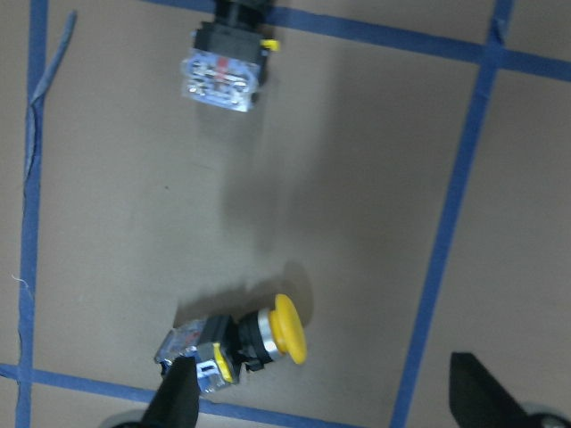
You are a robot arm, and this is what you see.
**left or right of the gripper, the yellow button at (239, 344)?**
Confirmed: left.

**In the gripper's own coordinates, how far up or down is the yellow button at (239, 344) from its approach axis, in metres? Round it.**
It's 0.02m down.

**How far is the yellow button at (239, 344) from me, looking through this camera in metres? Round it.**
About 0.23m.

